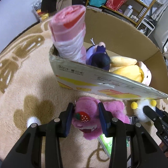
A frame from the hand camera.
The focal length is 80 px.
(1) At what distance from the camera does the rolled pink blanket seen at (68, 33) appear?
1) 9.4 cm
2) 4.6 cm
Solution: 2) 4.6 cm
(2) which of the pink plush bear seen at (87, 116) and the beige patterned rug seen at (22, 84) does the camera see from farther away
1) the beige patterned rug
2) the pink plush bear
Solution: 1) the beige patterned rug
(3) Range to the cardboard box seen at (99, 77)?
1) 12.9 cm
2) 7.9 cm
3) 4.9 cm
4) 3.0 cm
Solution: 2) 7.9 cm
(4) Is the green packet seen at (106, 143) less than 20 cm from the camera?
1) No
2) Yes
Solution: 2) Yes
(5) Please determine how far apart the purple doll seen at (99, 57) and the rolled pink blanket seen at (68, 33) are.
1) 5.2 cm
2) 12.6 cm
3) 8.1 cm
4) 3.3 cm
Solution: 1) 5.2 cm
